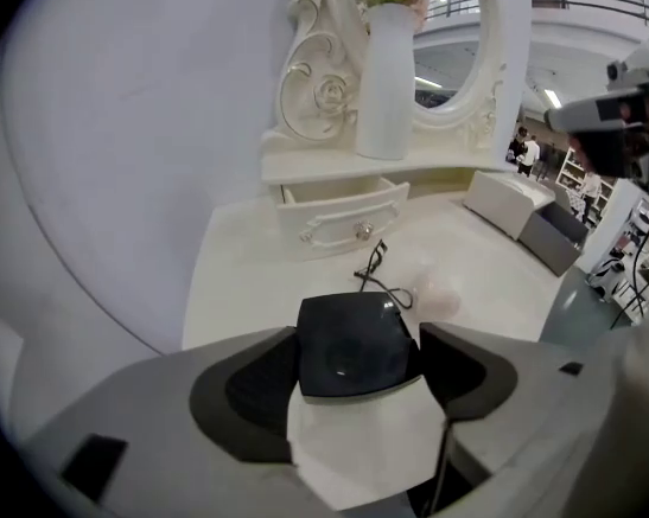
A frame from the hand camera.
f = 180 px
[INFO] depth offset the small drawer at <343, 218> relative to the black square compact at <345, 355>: 3 inches
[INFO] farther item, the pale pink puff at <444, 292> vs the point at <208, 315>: The point at <208, 315>
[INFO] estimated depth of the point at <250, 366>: 3 inches
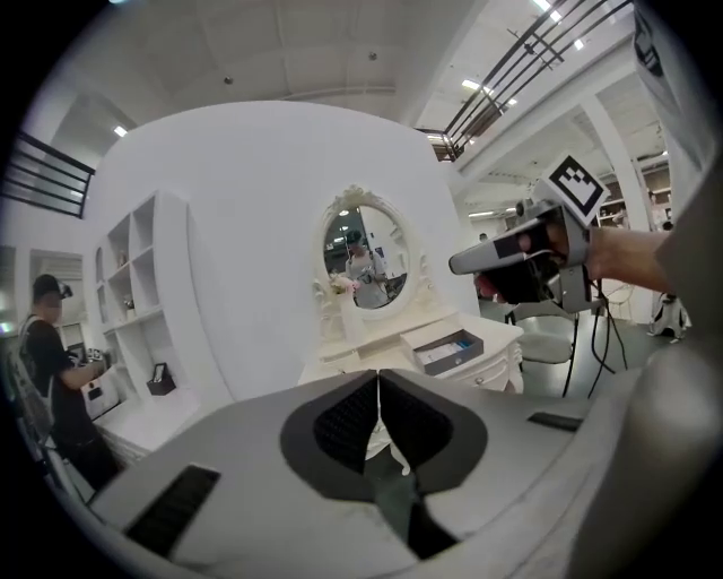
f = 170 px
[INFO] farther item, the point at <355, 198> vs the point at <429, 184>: The point at <429, 184>
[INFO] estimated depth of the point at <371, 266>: 36 inches
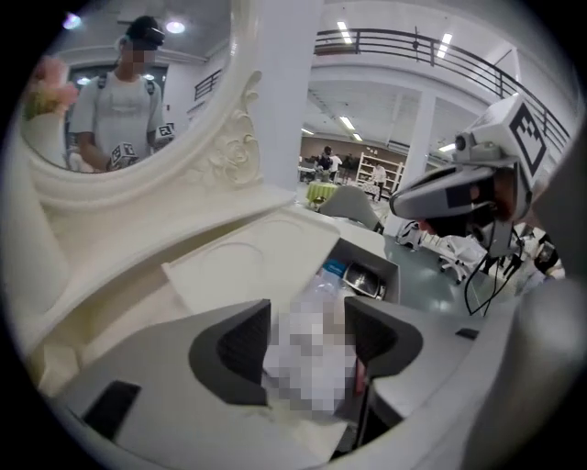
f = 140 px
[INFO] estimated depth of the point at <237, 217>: 9 inches
